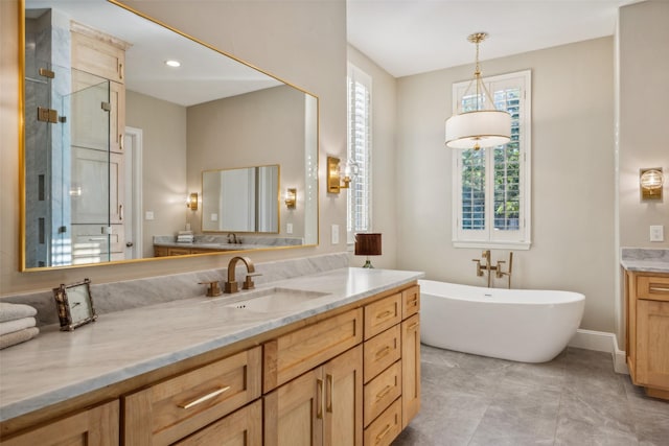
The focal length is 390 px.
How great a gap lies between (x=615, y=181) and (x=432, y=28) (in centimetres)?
221

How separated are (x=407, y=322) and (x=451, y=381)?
1.20 metres

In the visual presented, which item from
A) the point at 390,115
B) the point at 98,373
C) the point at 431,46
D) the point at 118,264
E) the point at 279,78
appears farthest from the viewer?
the point at 390,115

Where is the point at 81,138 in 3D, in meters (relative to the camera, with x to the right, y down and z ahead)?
(-0.84, -0.28, 1.30)

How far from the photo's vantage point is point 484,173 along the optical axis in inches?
169

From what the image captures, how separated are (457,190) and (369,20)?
81.4 inches

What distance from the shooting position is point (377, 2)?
10.3 feet

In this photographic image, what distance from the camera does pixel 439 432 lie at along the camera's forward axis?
234 cm

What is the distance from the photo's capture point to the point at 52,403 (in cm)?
73

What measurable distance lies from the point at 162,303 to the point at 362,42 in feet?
10.7

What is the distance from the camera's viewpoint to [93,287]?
52.7 inches

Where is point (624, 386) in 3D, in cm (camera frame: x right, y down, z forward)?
(219, 124, 297)

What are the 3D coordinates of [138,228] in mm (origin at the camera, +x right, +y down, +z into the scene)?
(-751, 20, 1511)

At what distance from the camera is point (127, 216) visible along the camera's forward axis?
4.80 feet

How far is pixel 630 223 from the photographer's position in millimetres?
3209

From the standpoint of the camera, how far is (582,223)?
3.88 m

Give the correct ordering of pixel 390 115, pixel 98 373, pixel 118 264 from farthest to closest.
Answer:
pixel 390 115 > pixel 118 264 > pixel 98 373

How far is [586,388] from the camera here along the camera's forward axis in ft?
9.70

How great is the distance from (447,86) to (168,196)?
12.6ft

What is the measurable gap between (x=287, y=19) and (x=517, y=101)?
2.89m

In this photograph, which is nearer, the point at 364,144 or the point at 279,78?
the point at 279,78

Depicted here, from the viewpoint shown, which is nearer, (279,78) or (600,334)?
(279,78)

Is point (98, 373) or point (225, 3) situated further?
point (225, 3)
